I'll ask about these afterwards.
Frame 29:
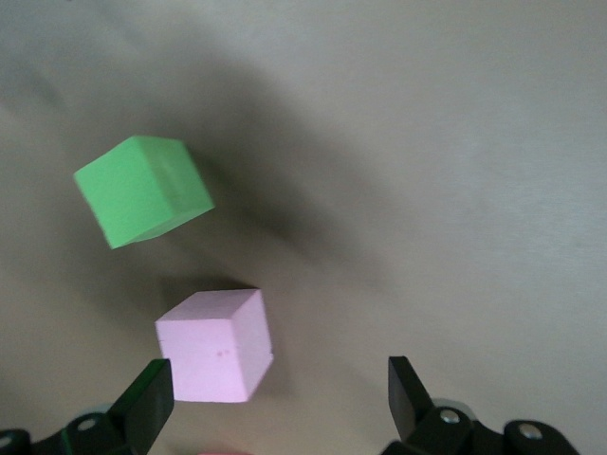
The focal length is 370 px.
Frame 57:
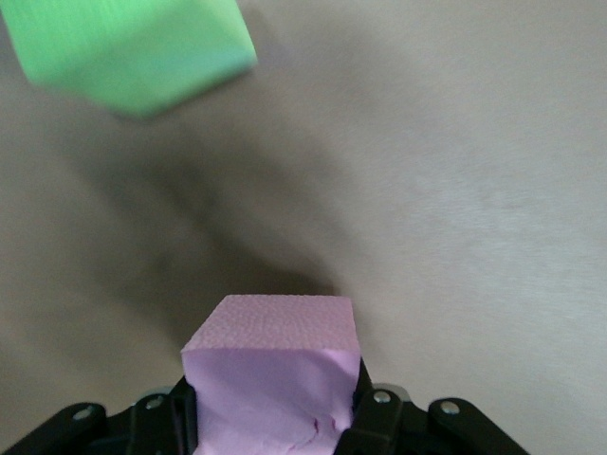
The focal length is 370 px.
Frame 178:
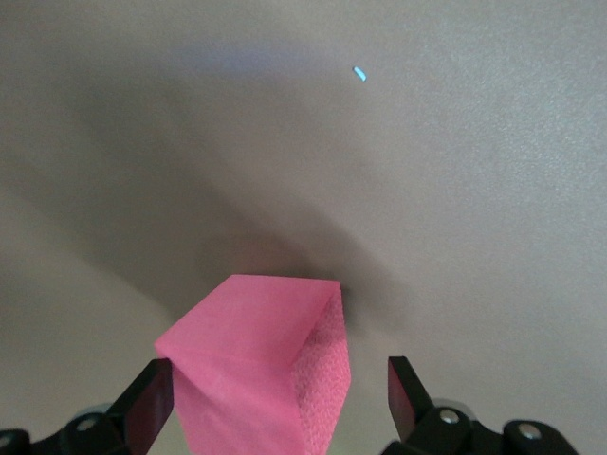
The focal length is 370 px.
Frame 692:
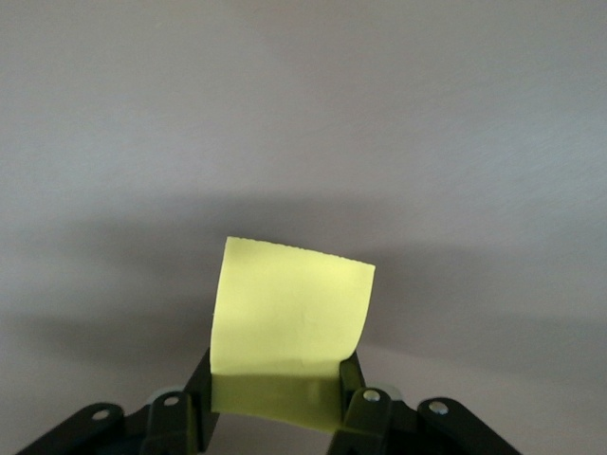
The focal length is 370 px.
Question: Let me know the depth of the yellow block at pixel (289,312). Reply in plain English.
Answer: It's roughly 0.135 metres from the lens.

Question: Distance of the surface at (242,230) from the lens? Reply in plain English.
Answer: Close to 0.283 metres.

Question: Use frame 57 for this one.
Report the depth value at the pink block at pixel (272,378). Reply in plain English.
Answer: The camera is 0.112 metres from the pink block at pixel (272,378).

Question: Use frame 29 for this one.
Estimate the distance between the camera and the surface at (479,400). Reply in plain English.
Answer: About 0.274 metres from the camera.

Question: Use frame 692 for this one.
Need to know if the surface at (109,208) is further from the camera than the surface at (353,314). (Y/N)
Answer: Y

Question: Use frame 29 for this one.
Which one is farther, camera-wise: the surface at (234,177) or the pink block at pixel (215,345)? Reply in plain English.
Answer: The surface at (234,177) is farther.

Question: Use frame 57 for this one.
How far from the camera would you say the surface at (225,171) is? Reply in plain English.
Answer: The depth is 0.188 metres.

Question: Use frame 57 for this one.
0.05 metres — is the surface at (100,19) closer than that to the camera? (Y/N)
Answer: N

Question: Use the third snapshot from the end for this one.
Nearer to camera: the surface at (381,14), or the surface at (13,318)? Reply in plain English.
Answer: The surface at (381,14) is in front.

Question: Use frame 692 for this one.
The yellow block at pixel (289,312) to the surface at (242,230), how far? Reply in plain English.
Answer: About 0.158 metres.

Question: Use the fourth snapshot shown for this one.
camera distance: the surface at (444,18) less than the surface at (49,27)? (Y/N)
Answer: Y

